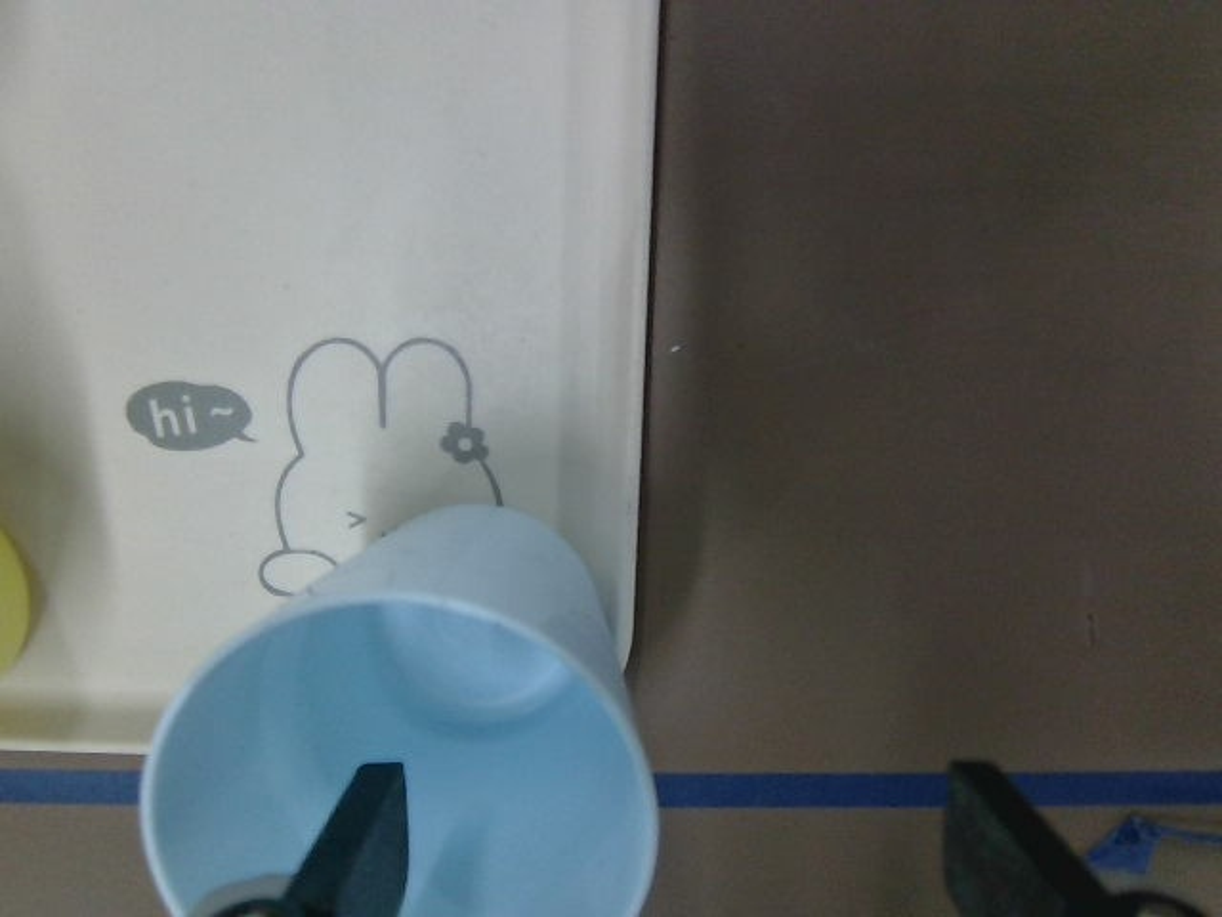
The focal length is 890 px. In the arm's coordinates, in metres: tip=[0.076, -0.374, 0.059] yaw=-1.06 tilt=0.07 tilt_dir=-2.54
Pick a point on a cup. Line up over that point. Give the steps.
Cup: pixel (451, 654)
Spot straight below the gripper: (666, 653)
Offset right in the image ≈ -0.052 m
Offset up in the image ≈ 0.002 m
Image right, in the arm's axes = (cos(yaw), sin(yaw)) = (cos(-1.06), sin(-1.06)) = (0.489, -0.872)
Image up, in the arm's axes = (-sin(yaw), cos(yaw)) = (0.872, 0.489)
Move = offset right * image right + offset up * image up = -0.052 * (0.489, -0.872) + 0.002 * (0.872, 0.489) = (-0.024, 0.046) m
New position = tip + move = (0.076, -0.374) + (-0.024, 0.046) = (0.052, -0.328) m
Distance to move = sqrt((-0.024)^2 + 0.046^2) = 0.052 m
Lined up before the move (within 0.02 m)? 0.052 >= 0.02, so no
